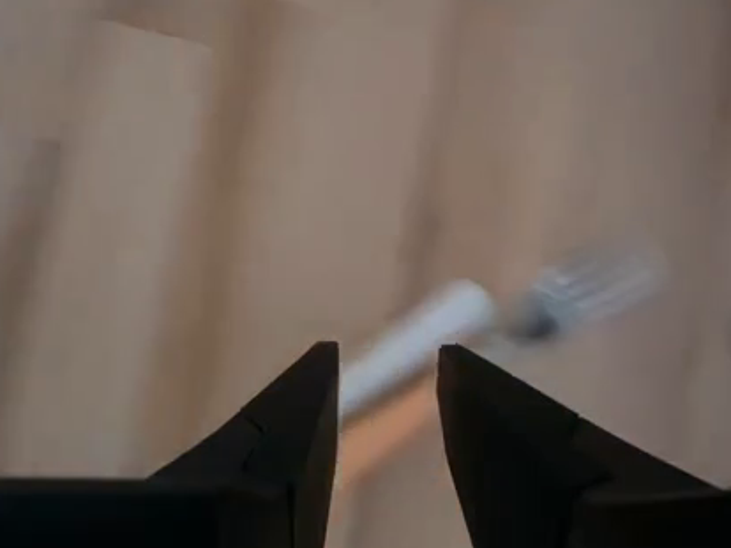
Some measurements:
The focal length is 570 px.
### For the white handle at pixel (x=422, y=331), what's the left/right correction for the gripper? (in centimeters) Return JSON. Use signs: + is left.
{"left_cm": -2.0}

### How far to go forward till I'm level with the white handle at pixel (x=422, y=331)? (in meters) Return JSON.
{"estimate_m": 0.109}

